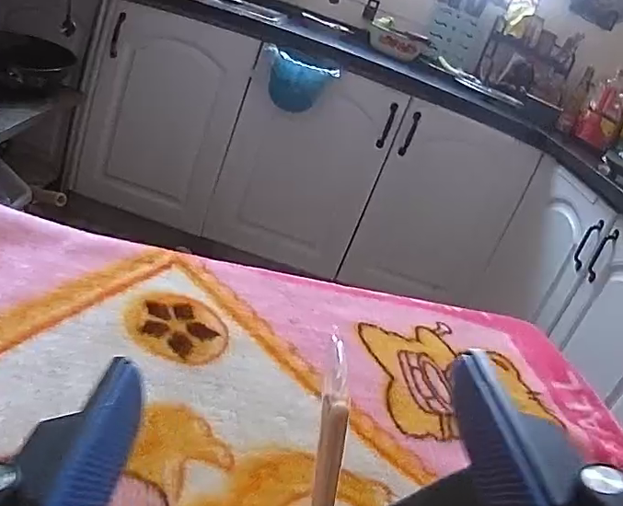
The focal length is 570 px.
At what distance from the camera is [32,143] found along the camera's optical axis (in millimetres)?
1448

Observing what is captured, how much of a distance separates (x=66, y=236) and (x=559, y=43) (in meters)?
1.860

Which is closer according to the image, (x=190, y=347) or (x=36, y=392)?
(x=36, y=392)

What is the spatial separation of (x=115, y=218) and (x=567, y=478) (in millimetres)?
1602

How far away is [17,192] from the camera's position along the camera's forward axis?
3.646 feet

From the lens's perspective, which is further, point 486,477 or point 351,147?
point 351,147

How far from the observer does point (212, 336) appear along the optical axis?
476 millimetres

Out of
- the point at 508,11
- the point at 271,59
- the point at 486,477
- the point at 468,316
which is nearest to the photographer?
the point at 486,477

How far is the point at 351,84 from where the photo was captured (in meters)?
1.417

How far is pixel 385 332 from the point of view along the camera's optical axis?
0.582 metres

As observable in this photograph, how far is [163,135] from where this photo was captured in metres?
1.491

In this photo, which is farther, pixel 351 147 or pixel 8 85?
pixel 351 147

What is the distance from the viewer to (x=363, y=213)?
157.7 centimetres

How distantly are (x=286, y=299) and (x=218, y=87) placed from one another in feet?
3.281

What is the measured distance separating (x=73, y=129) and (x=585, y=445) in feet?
4.661

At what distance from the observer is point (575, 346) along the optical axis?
1.119 m

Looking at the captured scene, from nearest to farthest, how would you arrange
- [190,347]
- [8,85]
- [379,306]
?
[190,347] → [379,306] → [8,85]

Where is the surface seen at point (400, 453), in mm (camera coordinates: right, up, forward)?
(71, -159, 428)

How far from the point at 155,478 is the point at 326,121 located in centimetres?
124.0

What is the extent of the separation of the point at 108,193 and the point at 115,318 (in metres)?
1.227

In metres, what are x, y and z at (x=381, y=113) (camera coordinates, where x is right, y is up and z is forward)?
(0.184, 0.363, 1.448)

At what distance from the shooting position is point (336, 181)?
153.6 centimetres

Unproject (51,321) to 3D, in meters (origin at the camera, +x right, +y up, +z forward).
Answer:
(-0.203, -0.055, 0.412)
